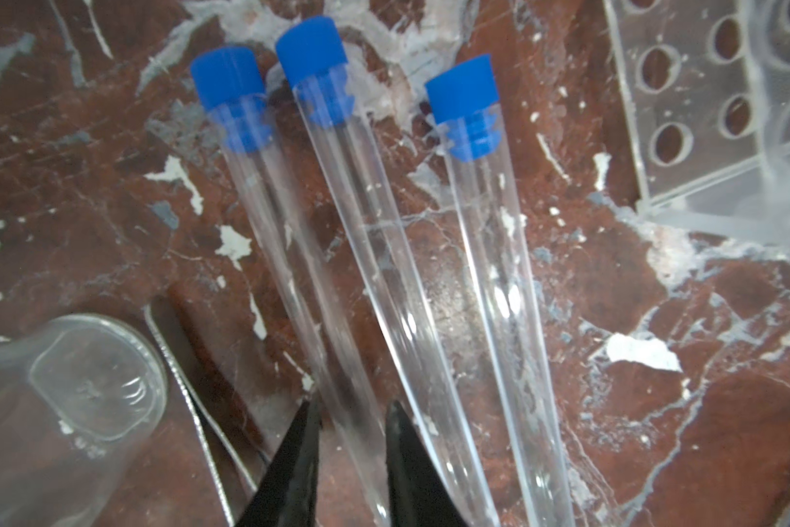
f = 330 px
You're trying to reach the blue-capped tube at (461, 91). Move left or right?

right

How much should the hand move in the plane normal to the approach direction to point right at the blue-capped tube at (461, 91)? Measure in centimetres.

right: 2.7 cm, then up: 8.1 cm

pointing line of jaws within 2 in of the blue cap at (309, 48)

no

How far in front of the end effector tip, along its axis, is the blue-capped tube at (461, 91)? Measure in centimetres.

approx. 2.2 cm

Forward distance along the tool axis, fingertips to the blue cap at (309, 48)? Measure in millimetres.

approx. 26 mm

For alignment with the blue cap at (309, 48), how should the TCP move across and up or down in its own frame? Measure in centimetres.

left: 0.9 cm, then up: 9.0 cm

